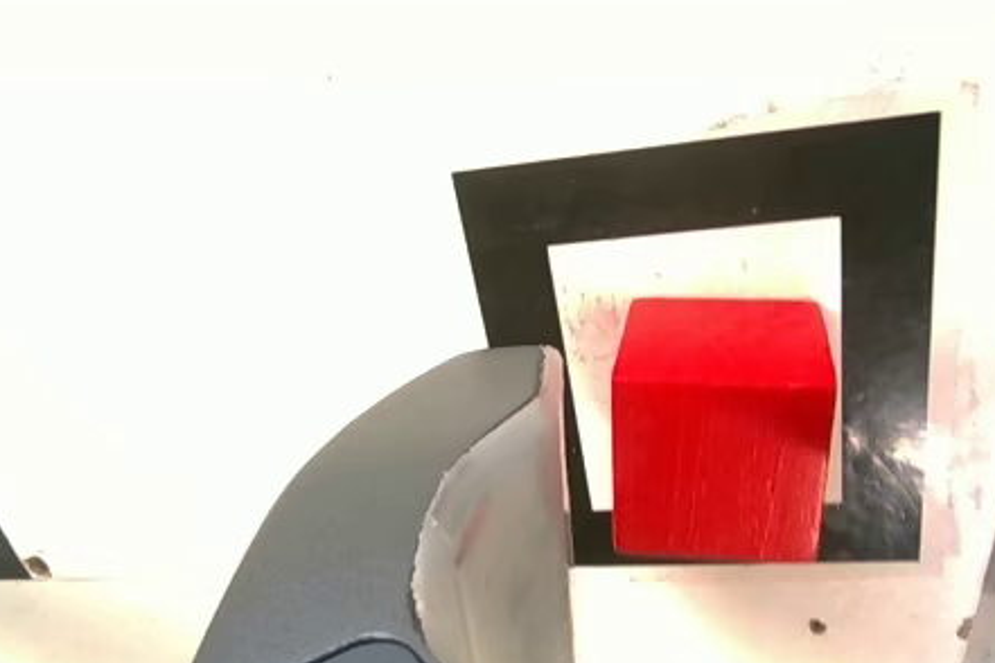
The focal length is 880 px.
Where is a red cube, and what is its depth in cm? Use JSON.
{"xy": [725, 391], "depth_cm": 15.7}
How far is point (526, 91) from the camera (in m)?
0.176
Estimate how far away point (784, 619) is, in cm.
23.2
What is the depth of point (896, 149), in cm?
16.9
